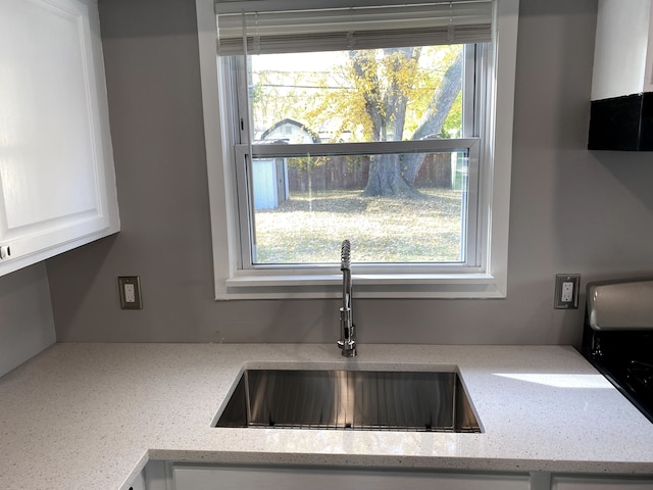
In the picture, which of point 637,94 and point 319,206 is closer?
point 637,94

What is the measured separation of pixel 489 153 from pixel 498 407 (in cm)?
81

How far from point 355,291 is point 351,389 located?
1.09 ft

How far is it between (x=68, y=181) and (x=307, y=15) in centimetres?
90

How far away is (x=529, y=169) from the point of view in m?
1.61

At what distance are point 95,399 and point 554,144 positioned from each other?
1.60 metres

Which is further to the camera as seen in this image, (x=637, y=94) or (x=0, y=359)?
(x=0, y=359)

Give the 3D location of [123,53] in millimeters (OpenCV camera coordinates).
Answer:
(-677, -640, 1648)

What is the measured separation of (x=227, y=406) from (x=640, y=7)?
5.08 feet

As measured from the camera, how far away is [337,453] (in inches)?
45.1

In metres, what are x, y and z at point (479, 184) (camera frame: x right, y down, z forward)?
(0.53, -0.21, 1.70)

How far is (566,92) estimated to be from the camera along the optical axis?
61.2 inches

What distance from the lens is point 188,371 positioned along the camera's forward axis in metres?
1.58

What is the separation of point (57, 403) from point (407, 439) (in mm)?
977

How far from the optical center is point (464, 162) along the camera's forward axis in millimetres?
1709

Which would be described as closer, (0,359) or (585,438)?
(585,438)

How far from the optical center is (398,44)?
5.23 ft

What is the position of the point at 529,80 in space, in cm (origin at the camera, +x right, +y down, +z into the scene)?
(64, -52, 156)

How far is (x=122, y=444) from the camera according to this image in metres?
1.19

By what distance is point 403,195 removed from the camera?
1.75 metres

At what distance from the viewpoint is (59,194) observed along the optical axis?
1371 mm
